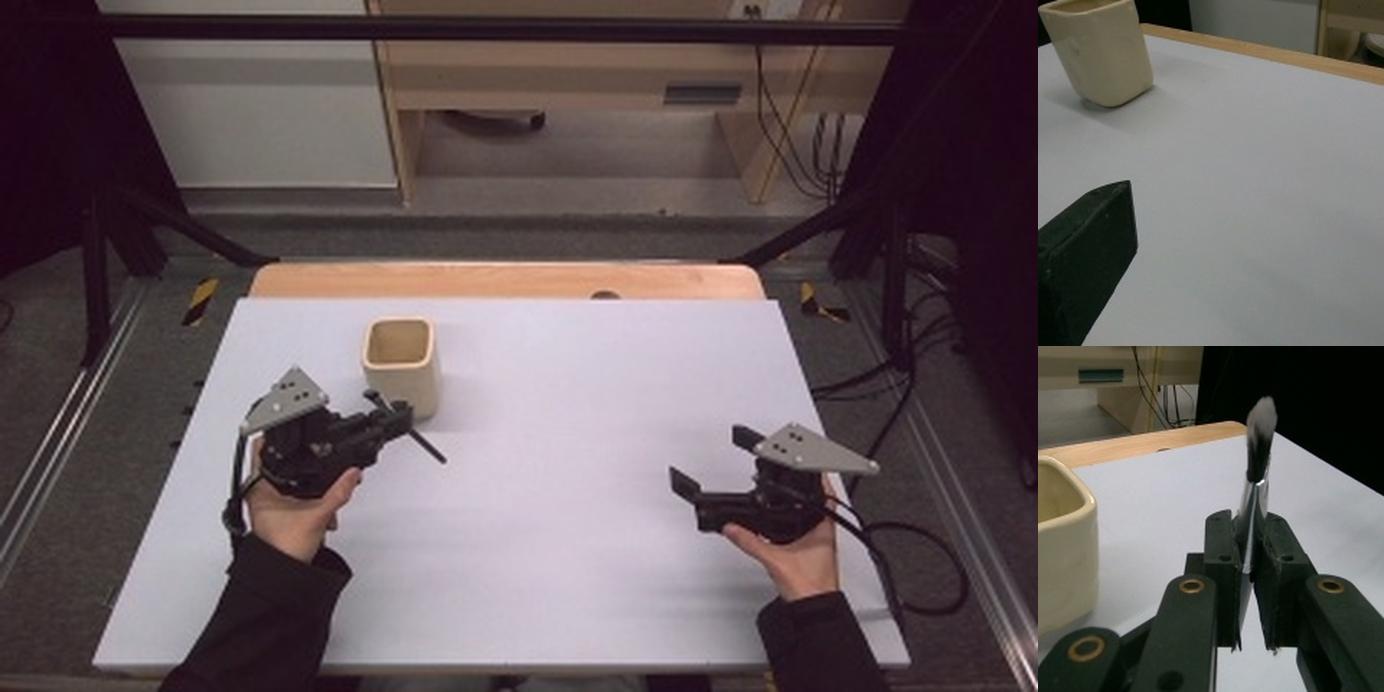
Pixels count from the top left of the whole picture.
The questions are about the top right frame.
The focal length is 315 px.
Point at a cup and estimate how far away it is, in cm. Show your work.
Position in the image: (1099, 50)
Opposite edges: (1060, 60), (1144, 38)
Apparent size = sqrt((1144 - 1060)^2 + (60 - 38)^2) = 87 px
True size: about 9.6 cm
Distance = focal length * true size / apparent size = 315 * 9.6 / 87 = 34.8 cm
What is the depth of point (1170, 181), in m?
0.274
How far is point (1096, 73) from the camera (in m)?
0.340
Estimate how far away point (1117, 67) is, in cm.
34.7
